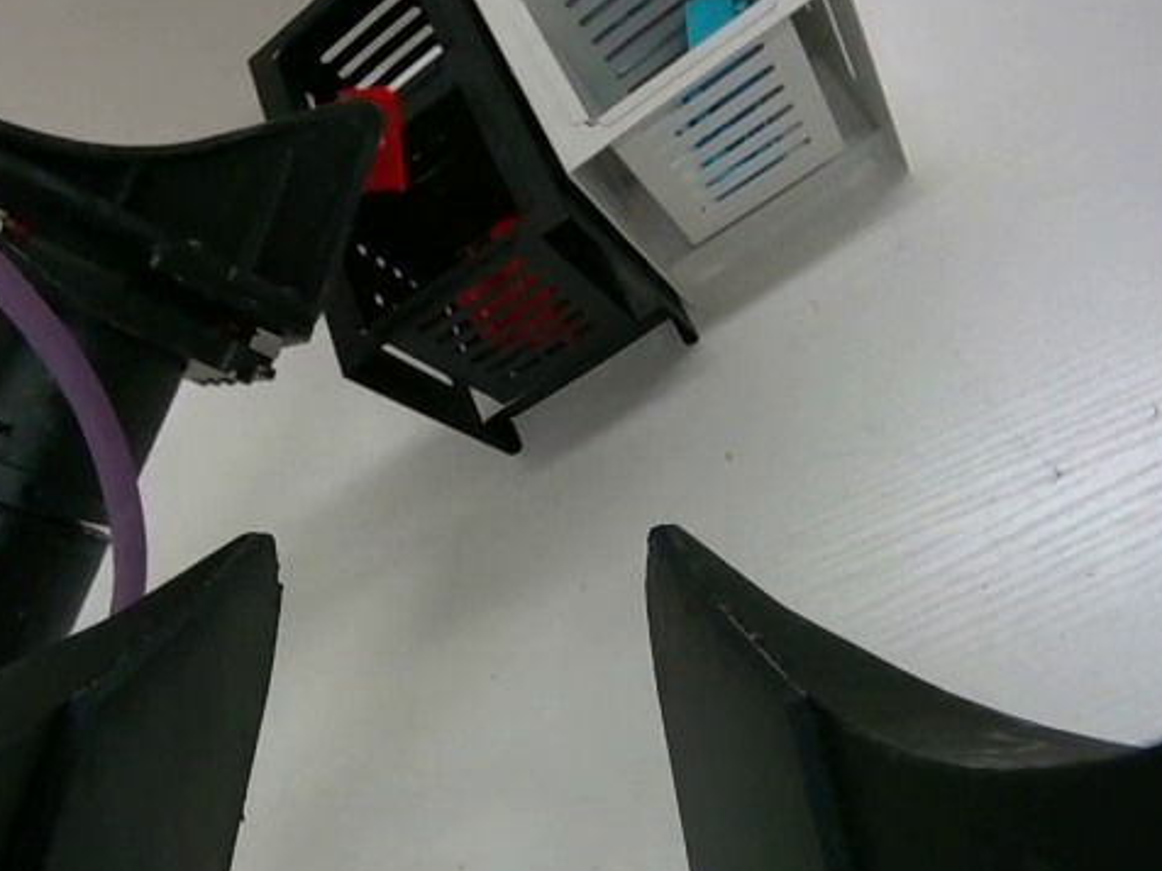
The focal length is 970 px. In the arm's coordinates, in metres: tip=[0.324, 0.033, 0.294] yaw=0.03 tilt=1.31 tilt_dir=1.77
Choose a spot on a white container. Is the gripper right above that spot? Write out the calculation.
White container: pixel (711, 137)
Spot straight below the gripper: (873, 698)
Offset right in the image: about -0.006 m
Offset up in the image: about 0.195 m
Image right, in the arm's axes = (cos(yaw), sin(yaw)) = (cos(0.03), sin(0.03)) = (1.000, 0.030)
Image up, in the arm's axes = (-sin(yaw), cos(yaw)) = (-0.030, 1.000)
Move = offset right * image right + offset up * image up = -0.006 * (1.000, 0.030) + 0.195 * (-0.030, 1.000) = (-0.012, 0.195) m
New position = tip + move = (0.324, 0.033) + (-0.012, 0.195) = (0.312, 0.228) m
Distance to move = sqrt((-0.012)^2 + 0.195^2) = 0.195 m
Lined up (within 0.02 m)? 0.195 >= 0.02, so no
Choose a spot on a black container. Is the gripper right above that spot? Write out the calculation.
Black container: pixel (482, 281)
Spot straight below the gripper: (873, 698)
Offset right in the image: about -0.088 m
Offset up in the image: about 0.144 m
Image right, in the arm's axes = (cos(yaw), sin(yaw)) = (cos(0.03), sin(0.03)) = (1.000, 0.030)
Image up, in the arm's axes = (-sin(yaw), cos(yaw)) = (-0.030, 1.000)
Move = offset right * image right + offset up * image up = -0.088 * (1.000, 0.030) + 0.144 * (-0.030, 1.000) = (-0.092, 0.141) m
New position = tip + move = (0.324, 0.033) + (-0.092, 0.141) = (0.232, 0.174) m
Distance to move = sqrt((-0.092)^2 + 0.141^2) = 0.168 m
Lined up (within 0.02 m)? 0.168 >= 0.02, so no
